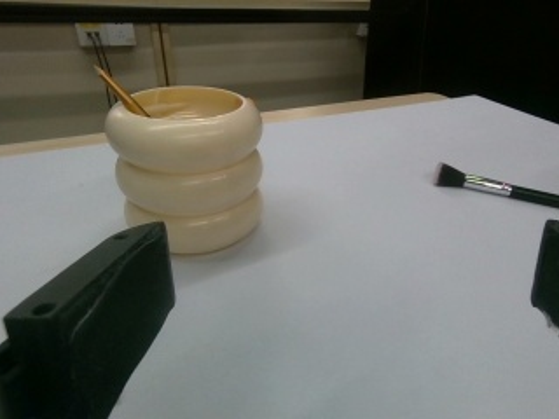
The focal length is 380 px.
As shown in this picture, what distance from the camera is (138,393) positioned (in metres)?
0.194

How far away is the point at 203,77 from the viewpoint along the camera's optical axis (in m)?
1.565

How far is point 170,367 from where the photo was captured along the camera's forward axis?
206mm

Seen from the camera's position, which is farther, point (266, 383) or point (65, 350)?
point (266, 383)

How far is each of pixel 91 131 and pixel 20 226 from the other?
1.261 m

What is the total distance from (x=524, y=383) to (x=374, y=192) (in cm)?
20.8

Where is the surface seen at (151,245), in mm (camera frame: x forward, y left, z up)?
(81, 26, -7)

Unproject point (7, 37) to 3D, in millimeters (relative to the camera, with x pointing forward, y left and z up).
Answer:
(1210, 808, 516)

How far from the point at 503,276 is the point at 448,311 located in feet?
0.214

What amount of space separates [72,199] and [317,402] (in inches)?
10.76

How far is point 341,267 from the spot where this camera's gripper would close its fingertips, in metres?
0.166

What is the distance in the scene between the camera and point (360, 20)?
1.343 metres

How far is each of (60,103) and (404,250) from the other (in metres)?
1.403

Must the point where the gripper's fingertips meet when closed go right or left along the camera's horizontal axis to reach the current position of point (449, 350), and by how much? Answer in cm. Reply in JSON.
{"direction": "right", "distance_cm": 7.9}

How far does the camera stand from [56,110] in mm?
1354

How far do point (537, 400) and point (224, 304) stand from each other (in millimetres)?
183

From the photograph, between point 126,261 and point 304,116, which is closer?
point 126,261

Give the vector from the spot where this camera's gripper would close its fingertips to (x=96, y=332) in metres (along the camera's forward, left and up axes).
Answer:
(-0.048, 0.050, -0.013)

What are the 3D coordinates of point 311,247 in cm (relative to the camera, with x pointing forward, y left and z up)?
(29.2, -2.6, -2.9)

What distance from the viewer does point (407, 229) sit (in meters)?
0.313

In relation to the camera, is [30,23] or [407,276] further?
[30,23]

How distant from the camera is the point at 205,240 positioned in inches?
10.61

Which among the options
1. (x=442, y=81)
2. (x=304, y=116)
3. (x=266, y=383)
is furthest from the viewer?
(x=442, y=81)

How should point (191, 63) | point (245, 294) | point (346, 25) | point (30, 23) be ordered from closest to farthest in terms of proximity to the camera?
point (245, 294), point (30, 23), point (191, 63), point (346, 25)

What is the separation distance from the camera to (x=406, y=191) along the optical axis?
368mm

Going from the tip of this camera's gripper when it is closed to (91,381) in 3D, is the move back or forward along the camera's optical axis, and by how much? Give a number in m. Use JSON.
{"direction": "back", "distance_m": 0.049}

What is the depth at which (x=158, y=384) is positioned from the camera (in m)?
0.197
